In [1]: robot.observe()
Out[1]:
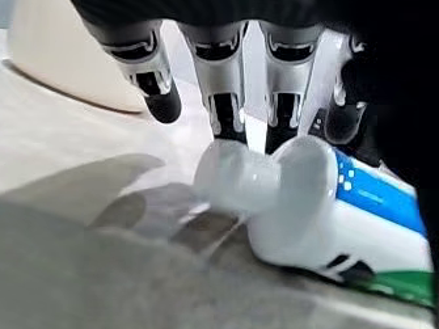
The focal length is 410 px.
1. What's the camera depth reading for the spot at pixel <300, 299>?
about 0.114 m
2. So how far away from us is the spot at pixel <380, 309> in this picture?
about 0.118 m
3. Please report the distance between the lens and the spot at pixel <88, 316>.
about 0.104 m
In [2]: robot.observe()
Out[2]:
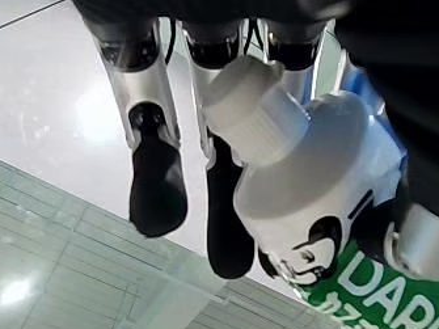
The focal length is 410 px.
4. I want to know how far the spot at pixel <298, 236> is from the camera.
about 0.091 m
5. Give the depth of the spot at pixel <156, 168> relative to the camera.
about 0.121 m
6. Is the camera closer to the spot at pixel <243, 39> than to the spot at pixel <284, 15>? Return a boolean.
false
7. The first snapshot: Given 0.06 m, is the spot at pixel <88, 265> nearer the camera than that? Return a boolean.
false
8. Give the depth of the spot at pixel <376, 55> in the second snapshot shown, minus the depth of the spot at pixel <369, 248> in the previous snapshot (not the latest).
-0.061 m
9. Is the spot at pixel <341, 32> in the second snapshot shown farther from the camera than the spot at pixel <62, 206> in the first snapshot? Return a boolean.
false
